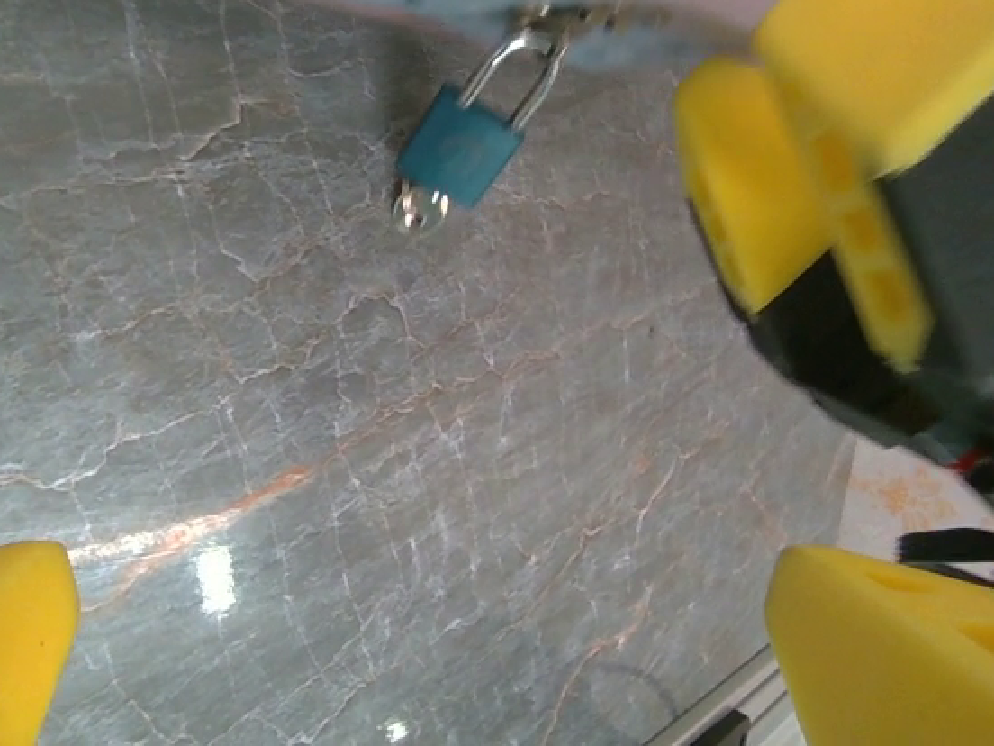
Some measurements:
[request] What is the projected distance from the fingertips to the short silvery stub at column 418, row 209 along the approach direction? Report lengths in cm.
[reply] 11.6
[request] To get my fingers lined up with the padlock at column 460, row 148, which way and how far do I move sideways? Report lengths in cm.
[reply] 0.9 to the right
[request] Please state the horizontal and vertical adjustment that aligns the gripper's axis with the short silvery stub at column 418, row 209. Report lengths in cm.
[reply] 0.1 to the left; 1.4 up
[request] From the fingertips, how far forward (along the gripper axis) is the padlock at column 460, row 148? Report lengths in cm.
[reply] 10.6
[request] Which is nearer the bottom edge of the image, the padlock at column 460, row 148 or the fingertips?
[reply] the fingertips
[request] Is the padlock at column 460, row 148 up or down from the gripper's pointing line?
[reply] up
